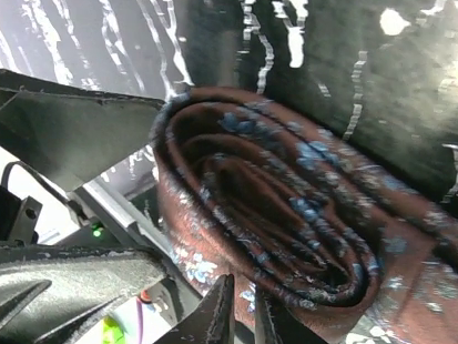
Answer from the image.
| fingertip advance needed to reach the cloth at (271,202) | 0.013 m |
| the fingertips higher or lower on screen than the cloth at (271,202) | lower |
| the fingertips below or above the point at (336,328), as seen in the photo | above |
